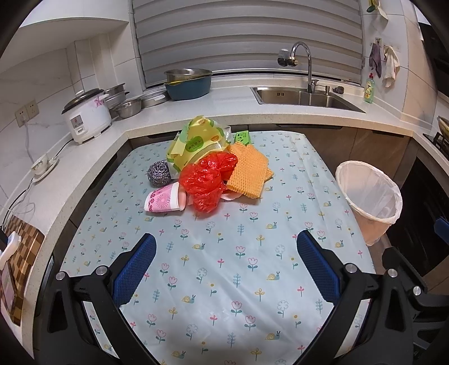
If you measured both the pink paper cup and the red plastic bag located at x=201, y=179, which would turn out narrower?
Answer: The pink paper cup
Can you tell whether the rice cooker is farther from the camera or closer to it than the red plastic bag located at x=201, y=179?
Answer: Farther
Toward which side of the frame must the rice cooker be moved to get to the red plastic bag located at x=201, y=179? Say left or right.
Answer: Right
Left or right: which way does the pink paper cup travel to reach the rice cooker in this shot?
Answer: Left
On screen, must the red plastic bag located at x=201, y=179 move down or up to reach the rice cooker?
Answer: Up
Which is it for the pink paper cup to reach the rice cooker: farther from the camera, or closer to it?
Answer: Farther
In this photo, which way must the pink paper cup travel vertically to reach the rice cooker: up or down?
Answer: Up
